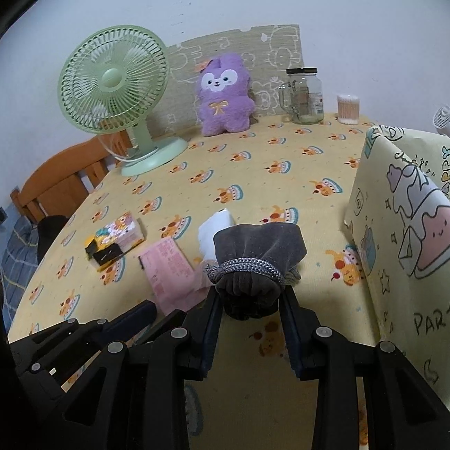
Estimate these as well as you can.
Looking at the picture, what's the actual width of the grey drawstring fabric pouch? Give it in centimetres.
4.9 centimetres
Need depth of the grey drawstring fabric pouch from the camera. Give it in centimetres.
10.8 centimetres
